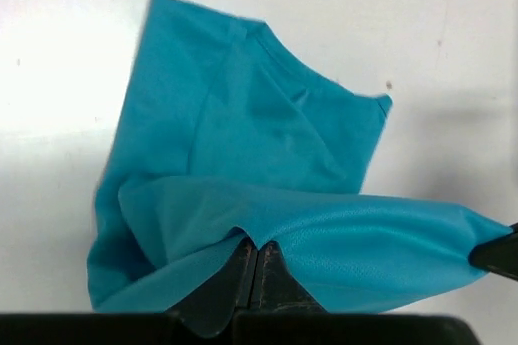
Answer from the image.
the teal cloth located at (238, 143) lateral offset from jaws (inches; count left as positive): 0.9
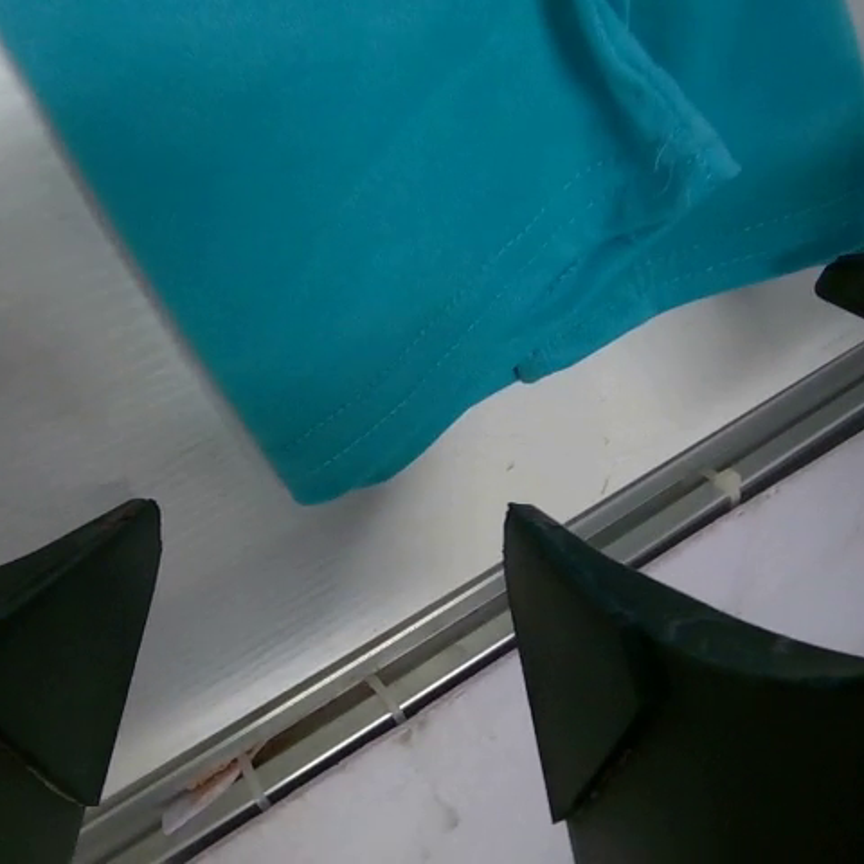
the teal cloth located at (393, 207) lateral offset from jaws (inches; positive means left): -0.5
